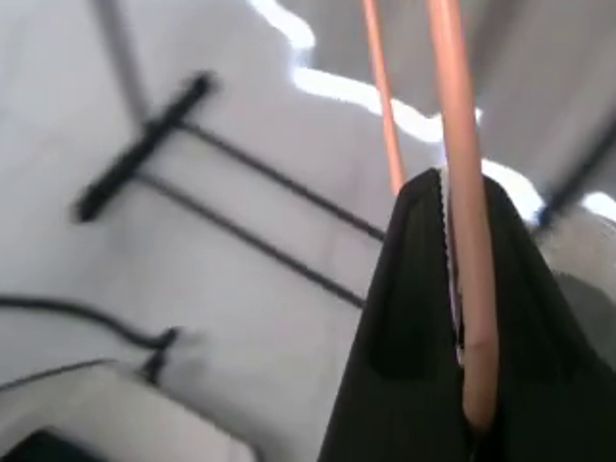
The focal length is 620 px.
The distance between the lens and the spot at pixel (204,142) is 131.3 centimeters.
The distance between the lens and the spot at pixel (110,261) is 120.4 centimeters.
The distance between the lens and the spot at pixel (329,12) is 134.9 centimeters.
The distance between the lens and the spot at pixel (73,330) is 114.5 centimeters.
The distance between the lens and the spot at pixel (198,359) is 114.2 centimeters.
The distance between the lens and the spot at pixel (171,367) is 113.3 centimeters.
